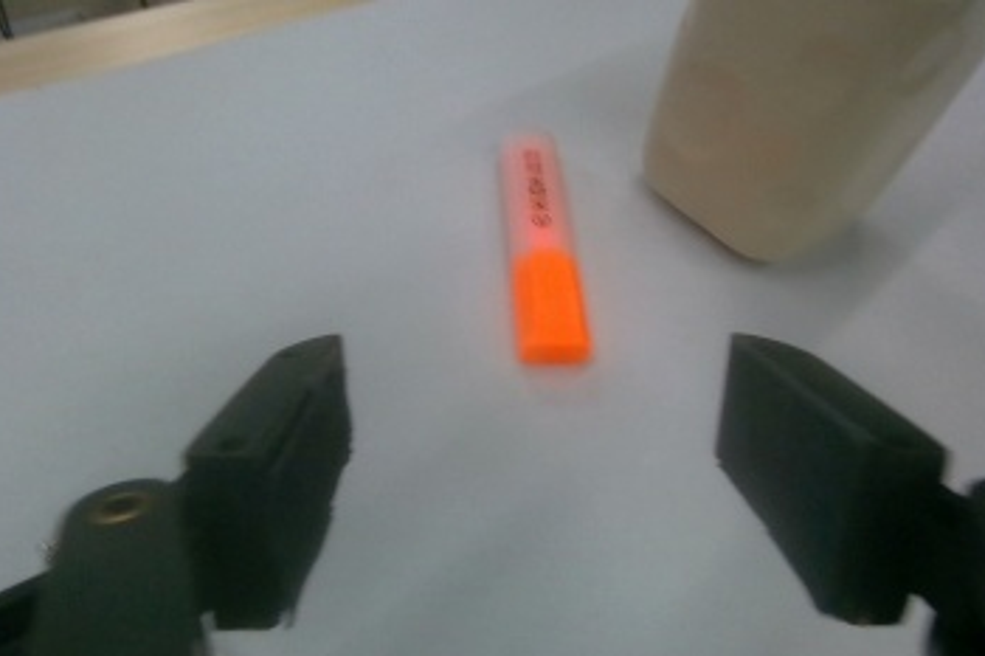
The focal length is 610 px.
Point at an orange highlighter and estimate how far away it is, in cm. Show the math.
Location: (544, 266)
Endpoints: (511, 252), (572, 246)
Size in pixels = sqrt((572 - 511)**2 + (252 - 246)**2) = 61 px
Real size ~ 2.3 cm
Depth = focal length * real size / size in pixels = 610 * 2.3 / 61 = 23.0 cm
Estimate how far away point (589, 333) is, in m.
0.22
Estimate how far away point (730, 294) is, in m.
0.23
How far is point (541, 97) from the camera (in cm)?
30.8
